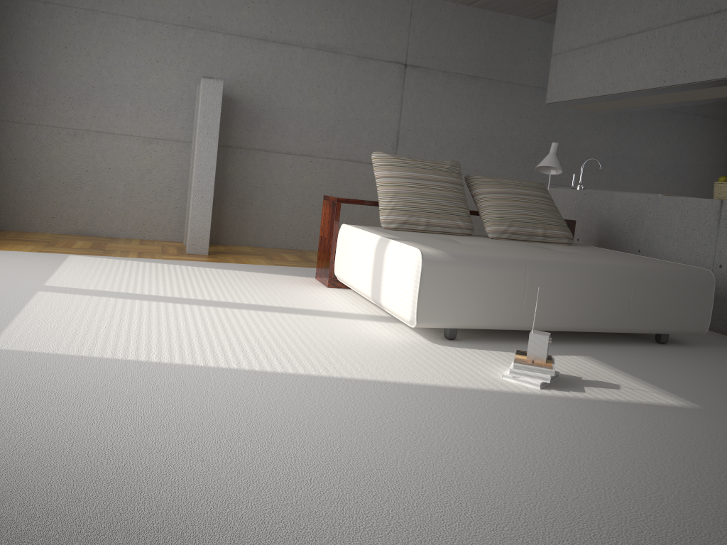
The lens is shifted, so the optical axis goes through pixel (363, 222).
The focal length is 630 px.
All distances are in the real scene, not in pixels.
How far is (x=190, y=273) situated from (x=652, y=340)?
3409 millimetres

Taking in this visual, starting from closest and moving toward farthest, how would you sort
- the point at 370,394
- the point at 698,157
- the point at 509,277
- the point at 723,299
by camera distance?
the point at 370,394 → the point at 509,277 → the point at 723,299 → the point at 698,157

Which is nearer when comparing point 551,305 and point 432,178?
point 551,305

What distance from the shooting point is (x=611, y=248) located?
596cm

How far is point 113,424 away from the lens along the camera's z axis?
2013mm

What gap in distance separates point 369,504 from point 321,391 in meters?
0.87

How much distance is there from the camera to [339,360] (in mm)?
2988

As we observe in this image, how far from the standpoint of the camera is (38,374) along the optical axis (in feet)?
7.85

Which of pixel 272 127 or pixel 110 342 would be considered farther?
pixel 272 127

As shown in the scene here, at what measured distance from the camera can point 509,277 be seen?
362cm

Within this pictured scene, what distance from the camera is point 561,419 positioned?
2.50 m

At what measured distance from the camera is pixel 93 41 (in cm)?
642

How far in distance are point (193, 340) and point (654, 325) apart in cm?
284

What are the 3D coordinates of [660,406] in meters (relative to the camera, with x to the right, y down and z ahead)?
(1.32, 0.82, 2.80)

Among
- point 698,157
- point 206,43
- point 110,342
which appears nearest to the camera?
point 110,342

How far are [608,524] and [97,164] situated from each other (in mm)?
6103

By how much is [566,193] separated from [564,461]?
4.93 meters

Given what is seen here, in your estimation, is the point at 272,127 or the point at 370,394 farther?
the point at 272,127

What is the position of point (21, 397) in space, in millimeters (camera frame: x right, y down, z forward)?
(-1175, 601, 2157)

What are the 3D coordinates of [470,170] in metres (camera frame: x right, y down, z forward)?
(1.35, -0.65, 7.92)

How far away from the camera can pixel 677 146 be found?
8932mm

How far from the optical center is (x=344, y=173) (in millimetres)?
7404

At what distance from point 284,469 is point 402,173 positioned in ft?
10.9
